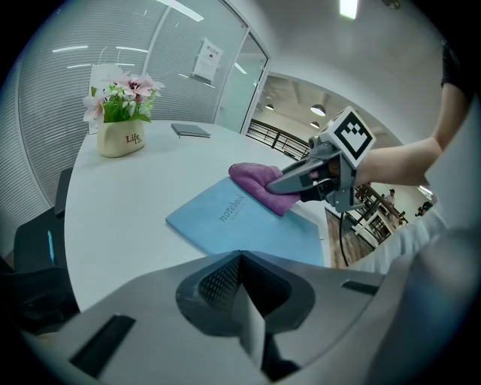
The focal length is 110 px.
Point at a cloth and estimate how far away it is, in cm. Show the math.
Position in the image: (256, 180)
Edges: (253, 197), (277, 167)
Span in the image = √((277 - 253)² + (197 - 167)²) = 38 px
Physical span ≈ 7.3 cm
Distance from the camera = focal length · physical span / span in the image = 110 · 7.3 / 38 = 21.1 cm
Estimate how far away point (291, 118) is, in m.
3.487
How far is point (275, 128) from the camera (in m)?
2.206
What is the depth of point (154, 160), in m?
0.213
